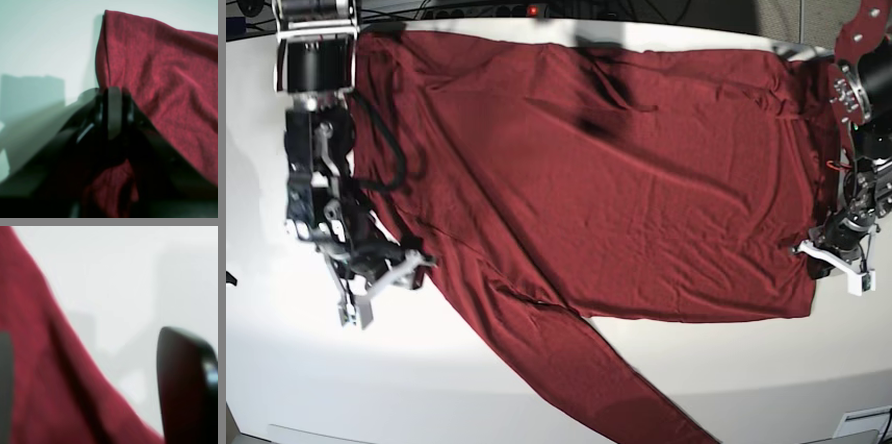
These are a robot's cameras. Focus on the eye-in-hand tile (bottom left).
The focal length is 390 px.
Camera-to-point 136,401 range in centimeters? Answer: 18.3
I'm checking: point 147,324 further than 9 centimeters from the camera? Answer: Yes.
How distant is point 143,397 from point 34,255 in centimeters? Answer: 9.2
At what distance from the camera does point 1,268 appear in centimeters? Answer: 20.7
